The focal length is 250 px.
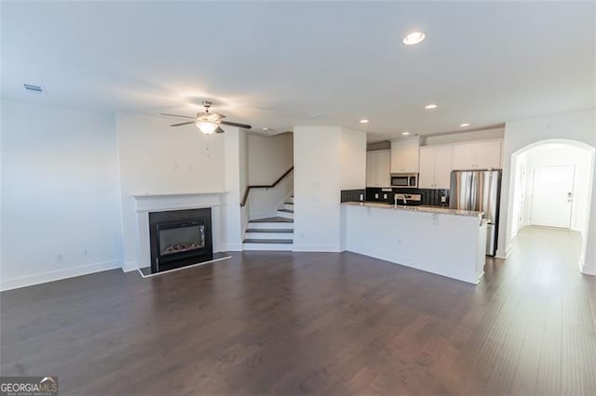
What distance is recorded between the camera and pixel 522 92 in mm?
3203

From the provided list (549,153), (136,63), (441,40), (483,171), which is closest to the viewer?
(441,40)

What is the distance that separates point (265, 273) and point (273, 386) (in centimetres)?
237

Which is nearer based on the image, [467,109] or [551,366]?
[551,366]

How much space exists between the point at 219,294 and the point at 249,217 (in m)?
3.23

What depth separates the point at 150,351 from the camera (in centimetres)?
233

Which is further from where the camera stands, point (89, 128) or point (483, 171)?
point (483, 171)

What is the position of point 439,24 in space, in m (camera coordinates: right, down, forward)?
(1.01, -1.25, 1.79)

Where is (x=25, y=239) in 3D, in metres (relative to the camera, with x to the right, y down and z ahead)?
(-4.18, 0.64, 3.83)

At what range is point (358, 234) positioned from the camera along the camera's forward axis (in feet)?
18.0

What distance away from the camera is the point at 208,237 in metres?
5.18

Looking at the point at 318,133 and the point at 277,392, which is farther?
the point at 318,133

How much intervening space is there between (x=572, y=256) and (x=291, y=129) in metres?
6.48

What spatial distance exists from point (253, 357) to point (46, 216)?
416 centimetres

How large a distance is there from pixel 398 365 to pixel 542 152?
953 centimetres

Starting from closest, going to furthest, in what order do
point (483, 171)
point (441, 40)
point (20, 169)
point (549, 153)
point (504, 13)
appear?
point (504, 13)
point (441, 40)
point (20, 169)
point (483, 171)
point (549, 153)

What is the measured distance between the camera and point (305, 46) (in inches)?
82.5

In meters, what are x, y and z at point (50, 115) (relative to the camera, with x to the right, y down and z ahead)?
(-3.92, -1.31, 3.95)

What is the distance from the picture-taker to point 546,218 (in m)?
8.18

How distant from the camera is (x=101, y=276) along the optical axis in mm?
4184

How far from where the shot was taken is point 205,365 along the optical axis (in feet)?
7.06

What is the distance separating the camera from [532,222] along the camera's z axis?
8.55 metres

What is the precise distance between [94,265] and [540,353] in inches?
242
